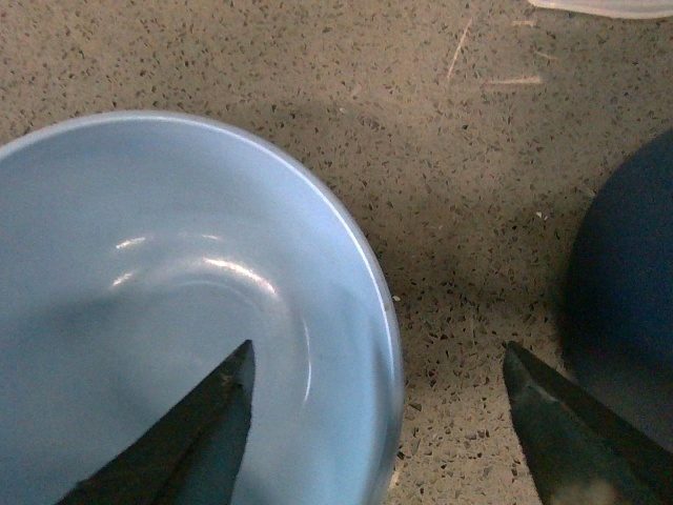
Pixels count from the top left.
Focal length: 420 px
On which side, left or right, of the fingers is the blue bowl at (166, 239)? Left.
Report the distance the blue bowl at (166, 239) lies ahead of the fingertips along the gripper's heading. 5.0 cm.
